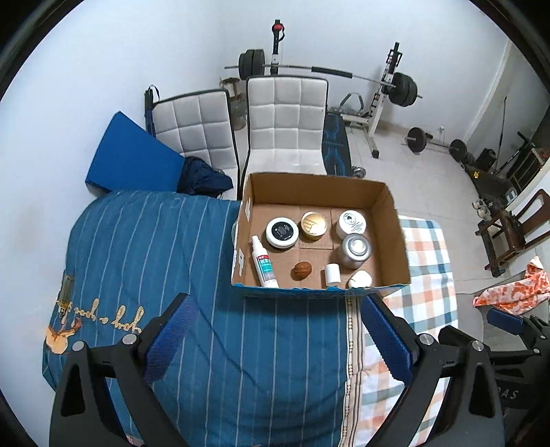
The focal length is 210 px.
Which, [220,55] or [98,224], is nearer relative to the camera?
[98,224]

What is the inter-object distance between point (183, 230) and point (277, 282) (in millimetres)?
271

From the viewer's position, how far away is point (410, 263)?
0.476 metres

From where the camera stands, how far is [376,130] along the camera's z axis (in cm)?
198.6

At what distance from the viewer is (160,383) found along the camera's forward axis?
329 mm

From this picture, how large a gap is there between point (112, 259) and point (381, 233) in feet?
2.328

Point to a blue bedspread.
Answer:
(144, 261)

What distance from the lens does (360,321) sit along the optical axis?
41.3 cm

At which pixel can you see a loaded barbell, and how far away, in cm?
[330,71], 128.4 cm

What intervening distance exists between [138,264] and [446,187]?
2.518 metres

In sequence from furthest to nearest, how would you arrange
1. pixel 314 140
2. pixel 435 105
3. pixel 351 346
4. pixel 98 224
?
pixel 435 105 > pixel 314 140 > pixel 98 224 > pixel 351 346

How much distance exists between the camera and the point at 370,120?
1790 millimetres

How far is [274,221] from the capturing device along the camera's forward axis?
1.612ft

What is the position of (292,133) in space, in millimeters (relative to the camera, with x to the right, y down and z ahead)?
(88, -536, 1043)

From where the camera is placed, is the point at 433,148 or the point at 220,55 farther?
the point at 433,148

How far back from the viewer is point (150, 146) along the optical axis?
0.706 meters

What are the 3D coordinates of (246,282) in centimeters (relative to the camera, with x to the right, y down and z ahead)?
(-6.6, 10.6, 45.2)

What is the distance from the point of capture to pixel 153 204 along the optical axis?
1.747 feet

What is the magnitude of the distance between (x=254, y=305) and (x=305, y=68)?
5.824 ft
